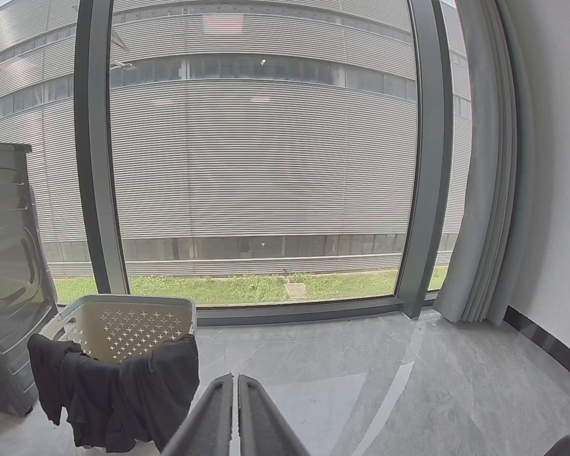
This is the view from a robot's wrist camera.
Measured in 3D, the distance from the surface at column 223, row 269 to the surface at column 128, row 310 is 51.5 centimeters.
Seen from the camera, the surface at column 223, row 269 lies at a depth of 105.2 centimeters.
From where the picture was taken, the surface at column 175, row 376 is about 36.6 centimeters away.
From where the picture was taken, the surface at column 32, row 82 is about 60.6 centimeters away.
